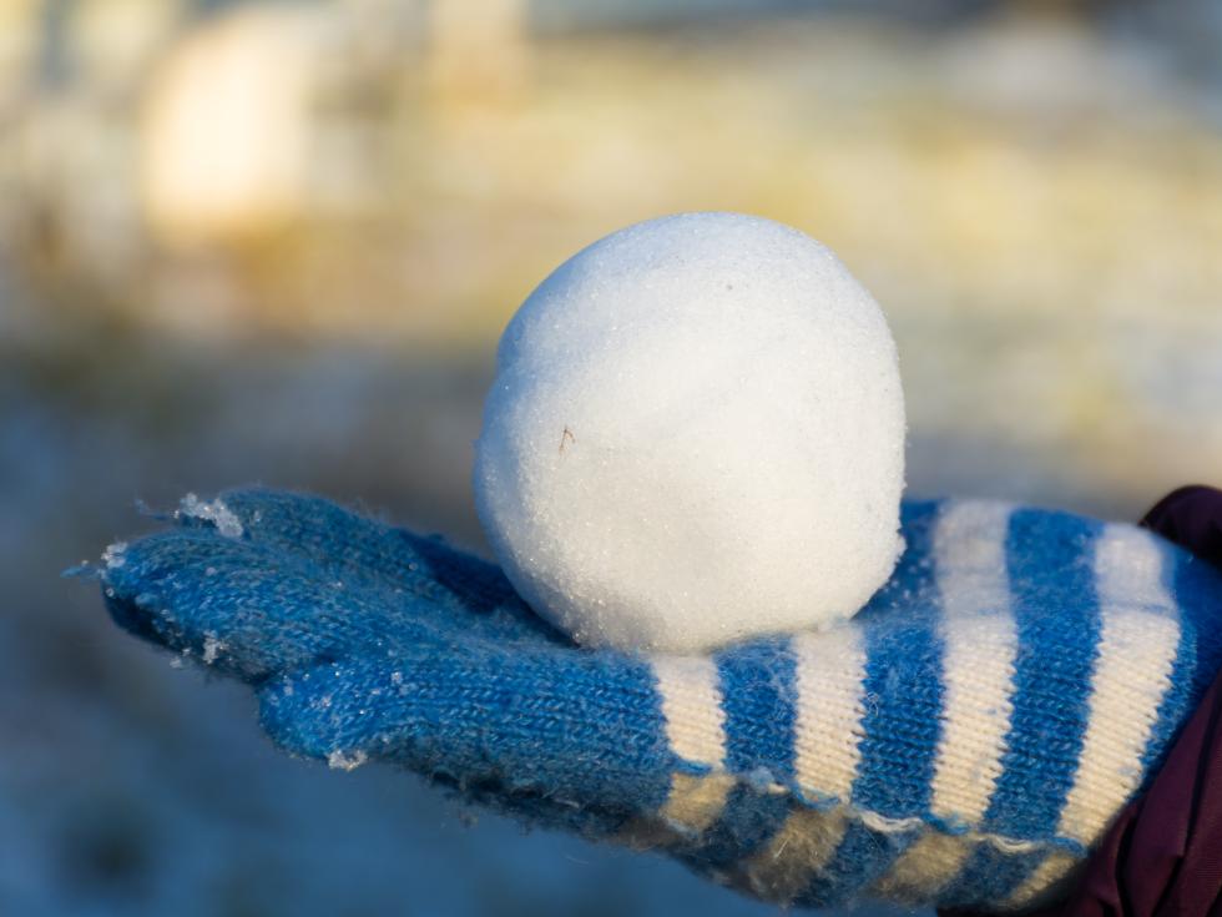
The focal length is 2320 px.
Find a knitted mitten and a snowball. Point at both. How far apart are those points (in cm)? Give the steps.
Knitted mitten: at (732, 732), depth ≈ 37.1 cm
Snowball: at (695, 437), depth ≈ 37.7 cm
Offset across the image ≈ 4.8 cm
Depth offset = 37.7 − 37.1 = 0.6 cm
Total distance = √(offset across the image² + depth offset²) = √(4.8² + 0.6²) = 4.8 cm
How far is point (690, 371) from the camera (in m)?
0.380
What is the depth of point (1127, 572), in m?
0.414
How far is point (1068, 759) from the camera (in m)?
0.379
